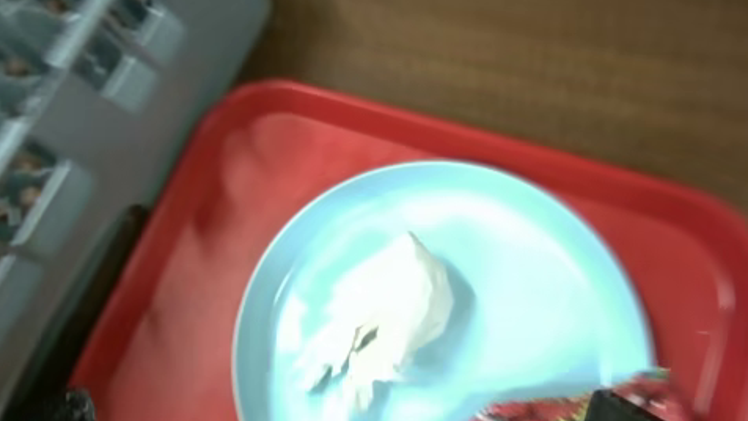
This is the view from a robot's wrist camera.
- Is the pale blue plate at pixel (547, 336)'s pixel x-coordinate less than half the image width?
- no
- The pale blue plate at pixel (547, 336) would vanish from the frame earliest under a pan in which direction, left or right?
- left
